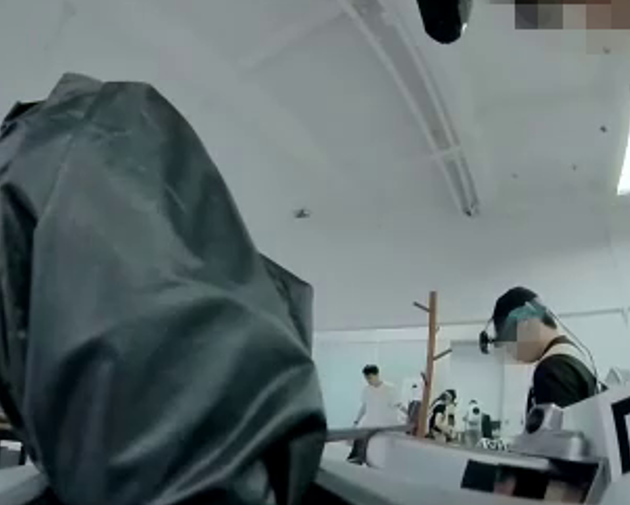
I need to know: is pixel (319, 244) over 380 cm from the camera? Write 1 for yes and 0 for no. 1
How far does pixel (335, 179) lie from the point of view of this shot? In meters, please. 3.892 m
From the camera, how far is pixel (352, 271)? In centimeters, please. 457.6 cm
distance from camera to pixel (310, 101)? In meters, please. 2.888 m
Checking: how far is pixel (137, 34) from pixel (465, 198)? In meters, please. 3.675 m
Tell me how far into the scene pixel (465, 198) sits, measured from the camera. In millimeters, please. 3878 mm
